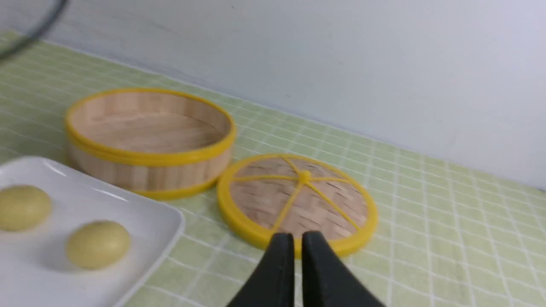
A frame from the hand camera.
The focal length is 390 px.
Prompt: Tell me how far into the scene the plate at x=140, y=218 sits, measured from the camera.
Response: approx. 43.8 centimeters

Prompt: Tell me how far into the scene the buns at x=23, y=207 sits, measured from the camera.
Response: approx. 37.0 centimeters

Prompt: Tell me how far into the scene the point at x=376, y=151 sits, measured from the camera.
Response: approx. 74.3 centimeters

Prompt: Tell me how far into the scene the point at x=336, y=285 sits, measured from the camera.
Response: approx. 8.3 centimeters

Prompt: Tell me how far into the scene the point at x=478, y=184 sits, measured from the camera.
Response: approx. 69.9 centimeters

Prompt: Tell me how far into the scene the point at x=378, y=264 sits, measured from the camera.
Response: approx. 46.4 centimeters

